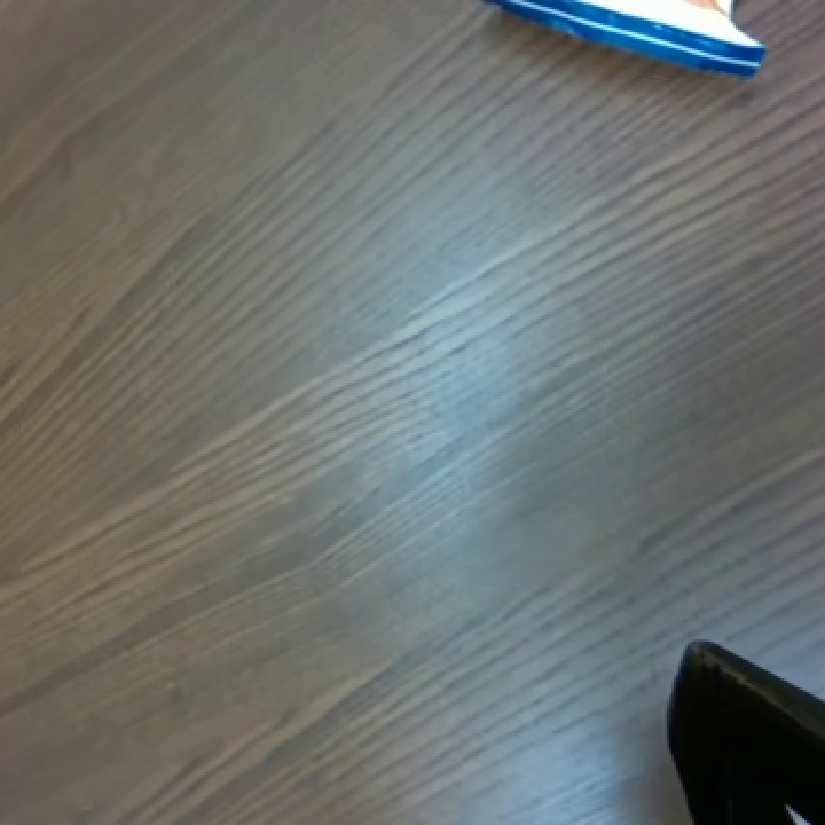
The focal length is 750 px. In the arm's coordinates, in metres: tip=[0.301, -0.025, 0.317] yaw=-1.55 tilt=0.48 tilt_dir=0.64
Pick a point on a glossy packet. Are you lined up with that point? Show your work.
Glossy packet: pixel (684, 33)
Going straight down, the gripper lands at: (483, 450)
Error right in the image ≈ 0.089 m
Error up in the image ≈ 0.192 m
Image right, in the arm's axes = (cos(yaw), sin(yaw)) = (cos(-1.55), sin(-1.55)) = (0.021, -1.000)
Image up, in the arm's axes = (-sin(yaw), cos(yaw)) = (1.000, 0.021)
Move = error right · image right + error up · image up = 0.089 · (0.021, -1.000) + 0.192 · (1.000, 0.021) = (0.194, -0.085) m
Goal = tip + move = (0.301, -0.025) + (0.194, -0.085) = (0.495, -0.110) m
Length of the move = √(0.194² + (-0.085)²) = 0.212 m
Lined up (within 0.02 m)? 0.212 ≥ 0.02, so no
